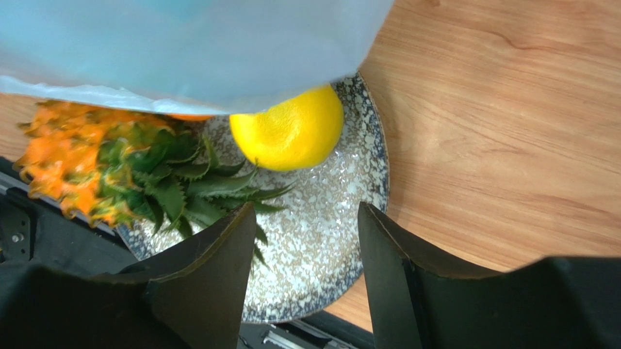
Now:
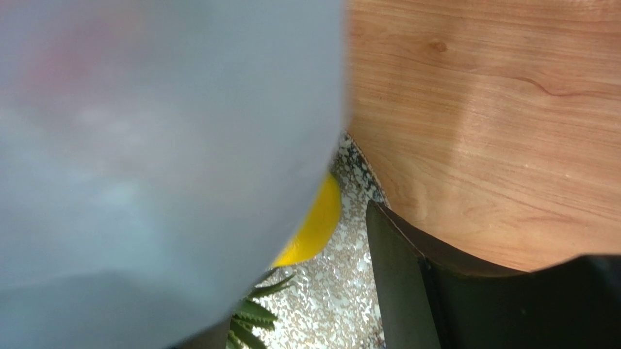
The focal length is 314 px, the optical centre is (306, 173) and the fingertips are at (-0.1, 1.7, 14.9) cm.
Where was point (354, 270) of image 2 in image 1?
[344, 192]
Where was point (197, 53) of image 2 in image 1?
out of view
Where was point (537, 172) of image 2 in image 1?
[500, 111]
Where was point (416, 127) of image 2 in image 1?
[408, 69]
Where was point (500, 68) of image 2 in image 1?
[479, 23]
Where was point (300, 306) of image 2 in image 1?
[291, 228]
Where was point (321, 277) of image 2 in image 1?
[314, 200]
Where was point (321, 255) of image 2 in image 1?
[317, 179]
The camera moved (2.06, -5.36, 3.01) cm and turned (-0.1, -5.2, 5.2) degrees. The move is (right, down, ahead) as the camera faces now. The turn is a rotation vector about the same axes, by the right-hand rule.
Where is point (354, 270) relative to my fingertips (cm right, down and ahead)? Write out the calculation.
Match in image 1: (344, 192)
Lens distortion: small
Without the rotation = (344, 192) rotated by (0.1, 5.2, -5.2) degrees = (375, 187)
Shift in y = 187 - 270 = -83 px
Pixels from centre = 187 - 173 = 14 px
Depth = (focal length * move down - pixels from centre * move ahead) / shift = (314 * (-5.36) - 14 * 3.01) / (-83) = (-1683.04 - 42.14) / (-83) = -1725.18 / (-83) = 20.8 cm
Right of the camera = (x - centre x) * depth / focal length = (354 - 306) * 20.8 / 314 = 3.2 cm
Down from the camera = (y - centre y) * depth / focal length = (270 - 173) * 20.8 / 314 = 6.4 cm
From the fingertips = (right, down, depth) - fingertips = (3.2, 6.4, 20.8) - (-0.1, 1.7, 14.9) = (3.3, 4.7, 5.9) cm
If I closed now, would that point be between the fingertips? no
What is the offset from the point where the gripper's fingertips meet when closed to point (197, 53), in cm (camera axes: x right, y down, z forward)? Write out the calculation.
Match in image 1: out of view, so can't triangulate
Estimated depth ≈ 20.2 cm
Right of the camera = (x - centre x) * depth / focal length = (197 - 306) * 20.2 / 314 = -7.0 cm
Down from the camera = (y - centre y) * depth / focal length = (53 - 173) * 20.2 / 314 = -7.7 cm
From the fingertips = (right, down, depth) - fingertips = (-7.0, -7.7, 20.2) - (-0.1, 1.7, 14.9) = (-6.9, -9.4, 5.3) cm
If I closed now, would that point be between the fingertips? no
